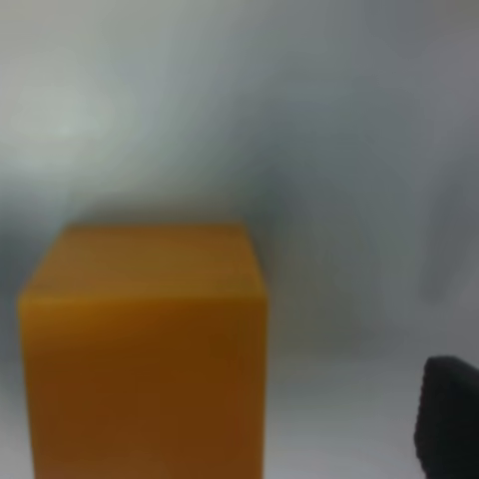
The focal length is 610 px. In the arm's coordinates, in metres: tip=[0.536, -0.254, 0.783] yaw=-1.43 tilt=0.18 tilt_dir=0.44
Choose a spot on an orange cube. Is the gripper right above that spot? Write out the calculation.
Orange cube: at (145, 330)
Where the gripper would land: (174, 391)
Error right in the picture ≈ -0.006 m
Error up in the picture ≈ 0.015 m
Picture right, in the arm's axes = (cos(yaw), sin(yaw)) = (cos(-1.43), sin(-1.43)) = (0.140, -0.990)
Picture up, in the arm's axes = (-sin(yaw), cos(yaw)) = (0.990, 0.140)
Move = error right × picture right + error up × picture up = -0.006 × (0.140, -0.990) + 0.015 × (0.990, 0.140) = (0.014, 0.008) m
New position = tip + move = (0.536, -0.254) + (0.014, 0.008) = (0.550, -0.246) m
Distance to move = √(0.014² + 0.008²) = 0.016 m
Lined up (within 0.02 m)? 0.016 < 0.02, so yes
